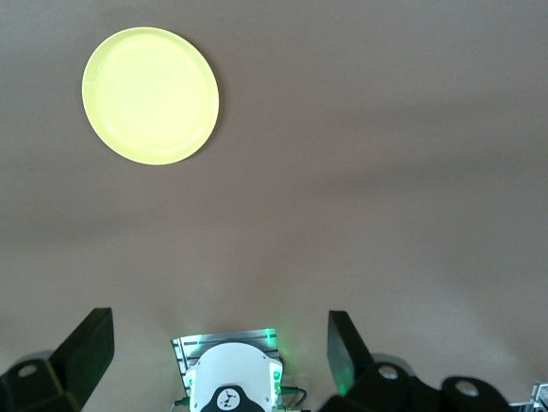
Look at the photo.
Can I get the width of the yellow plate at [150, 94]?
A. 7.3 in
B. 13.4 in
A. 7.3 in
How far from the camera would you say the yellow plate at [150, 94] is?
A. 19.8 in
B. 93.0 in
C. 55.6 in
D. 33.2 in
A. 19.8 in
